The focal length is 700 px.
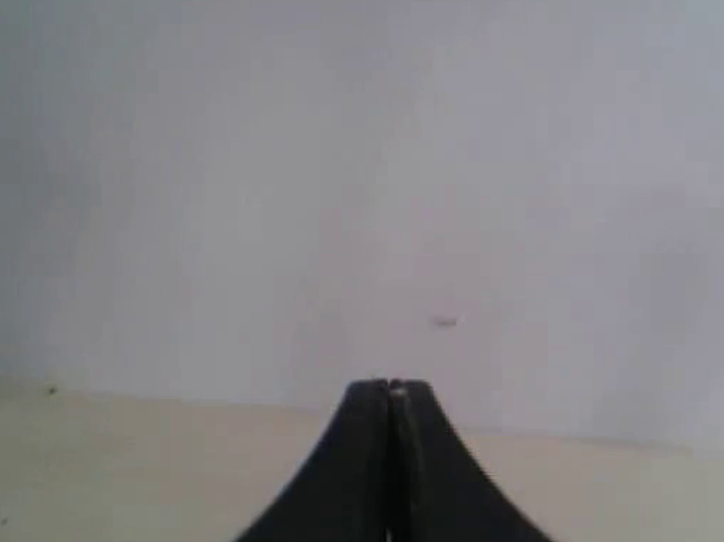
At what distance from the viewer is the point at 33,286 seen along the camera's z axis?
68.2 centimetres

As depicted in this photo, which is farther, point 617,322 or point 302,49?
point 617,322

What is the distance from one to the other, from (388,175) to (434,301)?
0.458 feet

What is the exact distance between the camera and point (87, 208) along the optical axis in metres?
0.655

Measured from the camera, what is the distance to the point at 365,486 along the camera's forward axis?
0.276 feet

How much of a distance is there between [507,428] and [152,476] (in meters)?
0.367

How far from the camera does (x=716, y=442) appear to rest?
784mm

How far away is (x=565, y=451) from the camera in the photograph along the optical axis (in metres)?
0.741

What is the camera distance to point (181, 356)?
71.5 cm

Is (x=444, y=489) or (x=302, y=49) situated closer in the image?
(x=444, y=489)

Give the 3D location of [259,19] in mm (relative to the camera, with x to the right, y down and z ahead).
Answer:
(-87, -215, 597)

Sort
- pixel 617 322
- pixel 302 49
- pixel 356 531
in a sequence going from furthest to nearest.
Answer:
pixel 617 322 > pixel 302 49 > pixel 356 531

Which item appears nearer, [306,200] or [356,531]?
[356,531]

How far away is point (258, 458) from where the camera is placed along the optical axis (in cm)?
65.3

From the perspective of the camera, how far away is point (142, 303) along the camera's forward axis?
2.271ft

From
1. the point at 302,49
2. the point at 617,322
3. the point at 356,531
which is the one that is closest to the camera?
the point at 356,531

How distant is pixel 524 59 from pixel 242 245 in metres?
0.311

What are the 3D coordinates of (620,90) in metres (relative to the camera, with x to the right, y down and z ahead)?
(0.235, -0.164, 0.630)

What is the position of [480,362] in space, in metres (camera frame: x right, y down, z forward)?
(0.123, 0.096, 0.736)

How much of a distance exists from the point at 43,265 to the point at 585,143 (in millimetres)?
519

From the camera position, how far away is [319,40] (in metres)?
0.605

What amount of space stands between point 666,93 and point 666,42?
46 mm

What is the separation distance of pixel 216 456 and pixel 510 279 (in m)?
0.324
